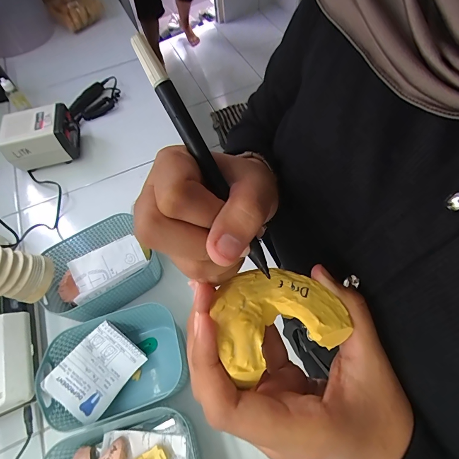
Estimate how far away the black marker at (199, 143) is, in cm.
15.0
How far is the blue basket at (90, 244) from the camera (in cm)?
46.4
